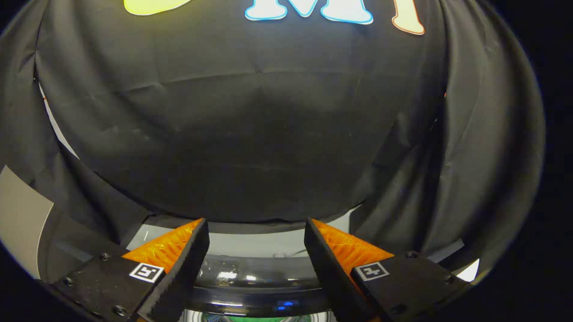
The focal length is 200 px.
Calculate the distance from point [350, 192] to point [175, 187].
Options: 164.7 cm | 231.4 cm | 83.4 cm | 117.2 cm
83.4 cm

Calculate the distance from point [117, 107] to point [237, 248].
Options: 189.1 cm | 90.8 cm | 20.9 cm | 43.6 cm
90.8 cm

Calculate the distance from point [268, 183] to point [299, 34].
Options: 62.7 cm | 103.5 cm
62.7 cm

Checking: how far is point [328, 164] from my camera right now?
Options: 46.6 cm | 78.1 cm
78.1 cm

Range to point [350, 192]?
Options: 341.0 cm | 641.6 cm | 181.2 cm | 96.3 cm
96.3 cm

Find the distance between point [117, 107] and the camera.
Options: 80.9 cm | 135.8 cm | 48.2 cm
48.2 cm

